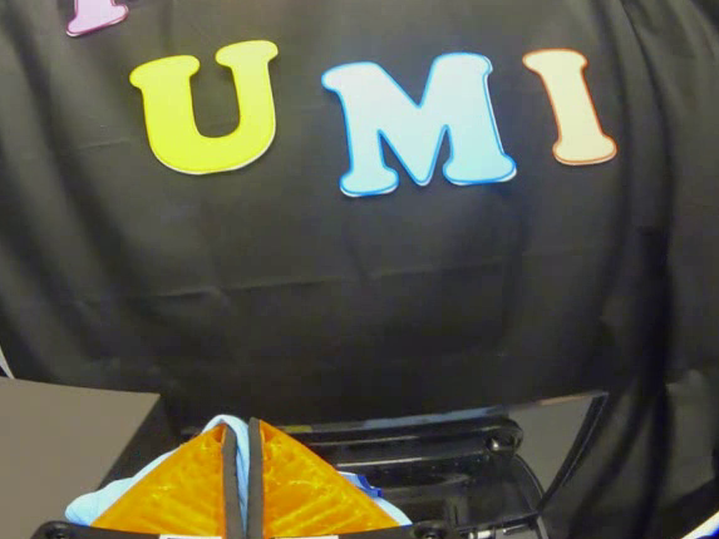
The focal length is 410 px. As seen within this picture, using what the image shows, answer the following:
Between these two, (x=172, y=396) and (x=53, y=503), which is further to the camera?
(x=172, y=396)

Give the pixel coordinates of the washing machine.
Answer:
(506, 510)

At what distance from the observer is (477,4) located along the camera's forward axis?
706 millimetres

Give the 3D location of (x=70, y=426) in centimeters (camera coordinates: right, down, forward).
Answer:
(-23.2, 15.9, 26.0)

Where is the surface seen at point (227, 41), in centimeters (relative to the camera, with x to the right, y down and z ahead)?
(-24.6, -55.9, 71.5)

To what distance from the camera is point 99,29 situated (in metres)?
0.65

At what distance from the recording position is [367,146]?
30.28 inches

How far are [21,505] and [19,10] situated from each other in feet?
4.00

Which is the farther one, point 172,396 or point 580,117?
point 172,396

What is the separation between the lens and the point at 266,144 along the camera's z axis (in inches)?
30.45

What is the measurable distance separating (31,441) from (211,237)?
63.2 centimetres

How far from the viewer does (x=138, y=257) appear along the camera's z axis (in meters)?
0.79

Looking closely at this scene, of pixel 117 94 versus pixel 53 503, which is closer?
pixel 53 503

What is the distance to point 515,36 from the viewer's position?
0.72 metres

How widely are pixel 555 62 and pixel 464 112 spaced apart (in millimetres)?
296

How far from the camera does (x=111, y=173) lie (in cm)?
73.6

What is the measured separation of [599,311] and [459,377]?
393 millimetres

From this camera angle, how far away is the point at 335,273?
832 mm
